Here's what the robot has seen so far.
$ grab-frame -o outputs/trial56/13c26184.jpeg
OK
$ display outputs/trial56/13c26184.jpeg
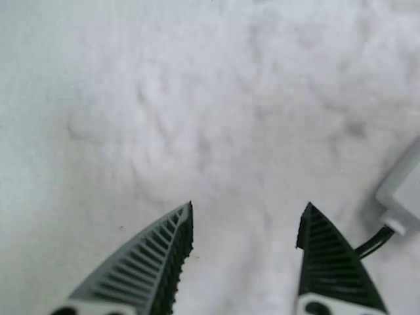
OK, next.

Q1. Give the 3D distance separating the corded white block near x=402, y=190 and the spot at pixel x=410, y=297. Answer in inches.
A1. 2.1 inches.

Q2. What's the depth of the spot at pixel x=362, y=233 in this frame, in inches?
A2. 5.8 inches.

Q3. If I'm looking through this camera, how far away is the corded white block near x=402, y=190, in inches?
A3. 5.1 inches.

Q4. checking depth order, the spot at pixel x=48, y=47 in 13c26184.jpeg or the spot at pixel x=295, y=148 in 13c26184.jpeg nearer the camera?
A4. The spot at pixel x=295, y=148 in 13c26184.jpeg.

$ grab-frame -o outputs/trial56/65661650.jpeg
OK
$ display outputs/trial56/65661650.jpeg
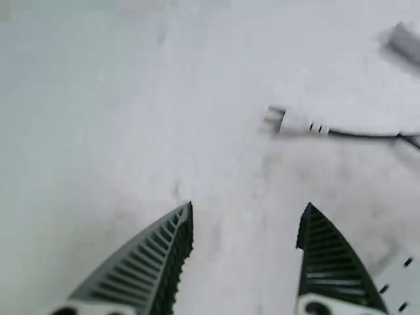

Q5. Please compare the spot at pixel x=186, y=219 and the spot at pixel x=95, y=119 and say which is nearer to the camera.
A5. The spot at pixel x=186, y=219.

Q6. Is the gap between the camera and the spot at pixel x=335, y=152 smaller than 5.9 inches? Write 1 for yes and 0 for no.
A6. 0

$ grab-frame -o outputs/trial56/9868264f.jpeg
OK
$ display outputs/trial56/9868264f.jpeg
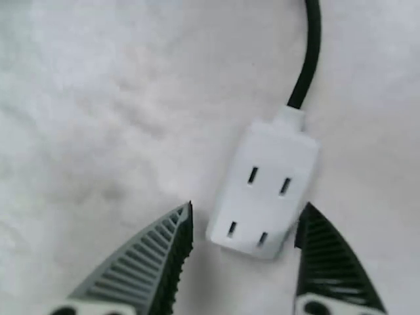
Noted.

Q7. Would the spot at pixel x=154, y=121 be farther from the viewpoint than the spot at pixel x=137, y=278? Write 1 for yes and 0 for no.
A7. 1

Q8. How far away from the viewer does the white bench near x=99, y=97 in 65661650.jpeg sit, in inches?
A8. 12.0 inches.

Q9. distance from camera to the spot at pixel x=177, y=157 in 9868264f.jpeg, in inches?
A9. 5.2 inches.

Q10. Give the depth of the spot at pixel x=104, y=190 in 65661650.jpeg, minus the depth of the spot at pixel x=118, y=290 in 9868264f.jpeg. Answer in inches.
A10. 6.7 inches.

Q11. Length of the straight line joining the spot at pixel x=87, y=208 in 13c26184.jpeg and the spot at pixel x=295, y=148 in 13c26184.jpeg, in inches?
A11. 4.9 inches.

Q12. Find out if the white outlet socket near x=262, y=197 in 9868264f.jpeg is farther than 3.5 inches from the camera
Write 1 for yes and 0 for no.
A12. 1

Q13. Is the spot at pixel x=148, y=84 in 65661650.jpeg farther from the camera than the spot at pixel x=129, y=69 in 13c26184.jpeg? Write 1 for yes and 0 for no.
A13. 1

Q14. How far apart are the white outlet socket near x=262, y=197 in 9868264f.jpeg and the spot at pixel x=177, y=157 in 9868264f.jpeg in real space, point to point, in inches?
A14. 1.6 inches.

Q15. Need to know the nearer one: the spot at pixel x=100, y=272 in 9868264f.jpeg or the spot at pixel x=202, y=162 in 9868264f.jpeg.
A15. The spot at pixel x=100, y=272 in 9868264f.jpeg.

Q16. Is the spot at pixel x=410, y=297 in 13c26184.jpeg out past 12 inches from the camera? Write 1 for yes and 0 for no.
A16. 0

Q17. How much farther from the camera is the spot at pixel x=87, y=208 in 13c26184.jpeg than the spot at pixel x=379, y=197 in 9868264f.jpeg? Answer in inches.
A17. 2.1 inches.

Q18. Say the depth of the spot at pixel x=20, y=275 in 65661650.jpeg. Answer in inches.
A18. 8.9 inches.

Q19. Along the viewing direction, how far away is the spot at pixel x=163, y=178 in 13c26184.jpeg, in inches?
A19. 6.7 inches.

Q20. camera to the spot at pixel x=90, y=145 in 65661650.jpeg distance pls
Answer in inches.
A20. 10.9 inches.

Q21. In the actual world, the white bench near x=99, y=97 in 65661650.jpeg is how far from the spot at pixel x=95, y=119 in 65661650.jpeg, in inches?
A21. 1.1 inches.

